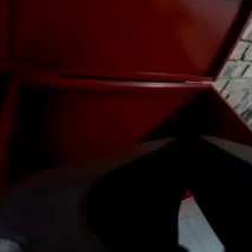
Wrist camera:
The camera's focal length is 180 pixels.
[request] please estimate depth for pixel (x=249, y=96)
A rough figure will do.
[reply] 574 mm.
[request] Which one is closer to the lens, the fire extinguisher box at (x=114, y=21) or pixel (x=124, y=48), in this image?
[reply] The fire extinguisher box at (x=114, y=21).
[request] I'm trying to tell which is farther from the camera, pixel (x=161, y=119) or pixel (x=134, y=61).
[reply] Pixel (x=161, y=119).
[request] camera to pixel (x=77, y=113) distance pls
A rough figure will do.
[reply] 300 mm.
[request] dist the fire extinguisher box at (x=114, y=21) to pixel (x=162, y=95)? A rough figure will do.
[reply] 163 mm.
